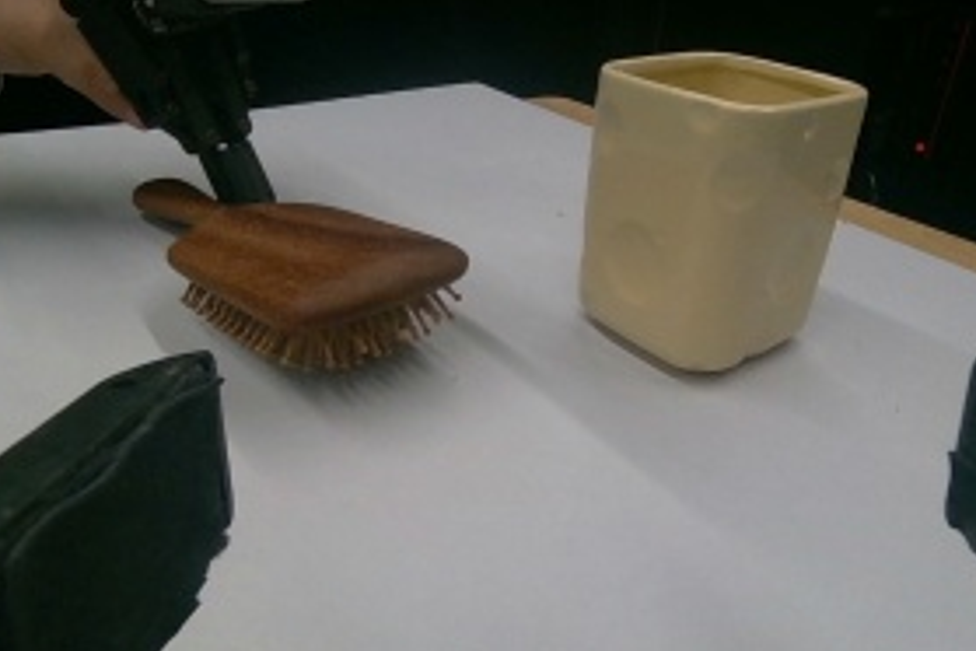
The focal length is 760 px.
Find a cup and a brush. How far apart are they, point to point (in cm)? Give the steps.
Cup: at (729, 127), depth ≈ 25.0 cm
Brush: at (320, 281), depth ≈ 25.9 cm
Difference across the image ≈ 14.6 cm
Depth difference = 25.9 - 25.0 = 0.9 cm
Straight-line distance = sqrt(difference across the image^2 + depth difference^2) = sqrt(14.6^2 + 0.9^2) = 14.6 cm
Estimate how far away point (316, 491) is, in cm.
24.0
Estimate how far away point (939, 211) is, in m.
1.804
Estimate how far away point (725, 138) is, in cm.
25.2
